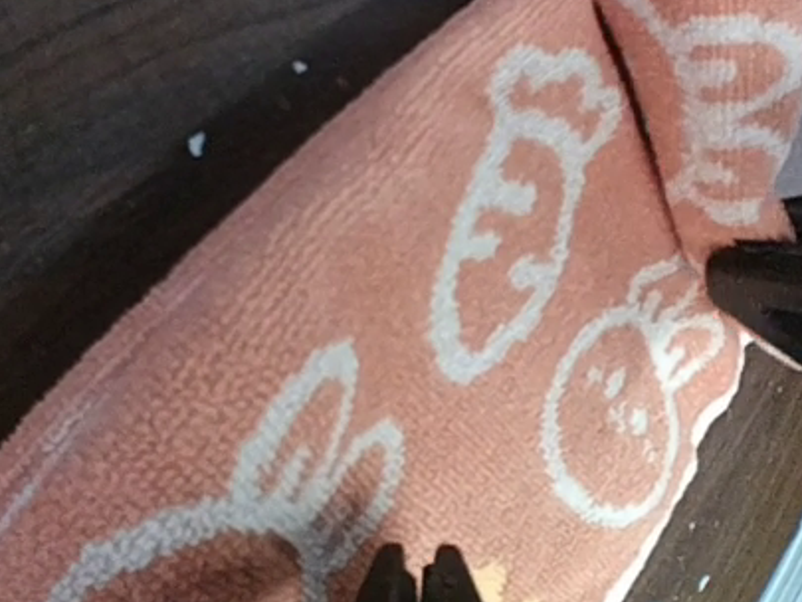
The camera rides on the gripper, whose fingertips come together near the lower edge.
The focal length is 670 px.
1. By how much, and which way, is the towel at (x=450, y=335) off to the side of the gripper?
0.5 centimetres to the right.
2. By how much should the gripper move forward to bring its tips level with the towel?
2.6 centimetres.
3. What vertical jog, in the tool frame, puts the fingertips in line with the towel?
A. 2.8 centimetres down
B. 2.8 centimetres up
B. 2.8 centimetres up
